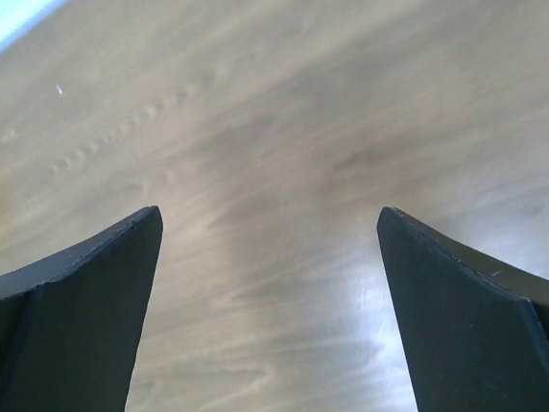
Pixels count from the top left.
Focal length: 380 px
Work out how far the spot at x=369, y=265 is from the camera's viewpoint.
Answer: Around 0.309 m
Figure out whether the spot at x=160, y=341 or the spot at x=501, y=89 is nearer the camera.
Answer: The spot at x=501, y=89
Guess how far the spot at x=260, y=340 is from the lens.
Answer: Around 0.342 m
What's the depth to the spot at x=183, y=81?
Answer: Around 0.391 m
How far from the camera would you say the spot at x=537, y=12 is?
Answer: Around 0.276 m
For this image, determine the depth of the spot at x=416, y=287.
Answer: Around 0.113 m
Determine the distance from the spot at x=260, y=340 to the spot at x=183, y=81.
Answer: Around 0.271 m
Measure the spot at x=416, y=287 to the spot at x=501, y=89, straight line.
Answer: Around 0.237 m
